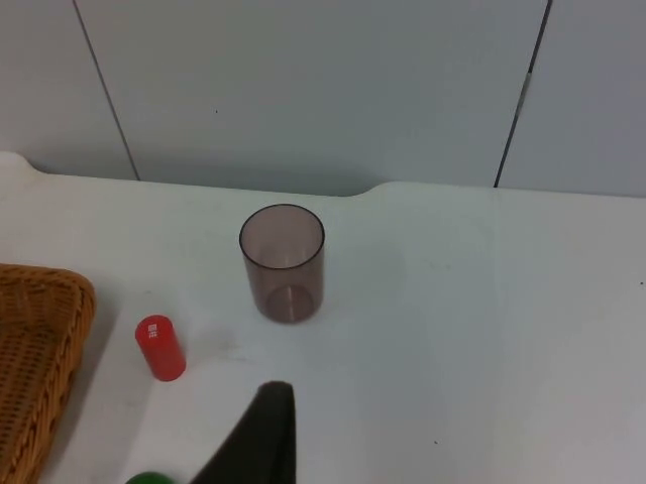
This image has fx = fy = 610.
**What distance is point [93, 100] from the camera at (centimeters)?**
approximately 63.5 centimeters

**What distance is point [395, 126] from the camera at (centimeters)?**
approximately 61.1 centimeters

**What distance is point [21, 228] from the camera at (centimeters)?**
approximately 64.8 centimeters

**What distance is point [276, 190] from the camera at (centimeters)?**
approximately 70.9 centimeters

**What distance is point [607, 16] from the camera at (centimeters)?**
approximately 48.9 centimeters

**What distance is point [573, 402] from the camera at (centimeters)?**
approximately 50.7 centimeters

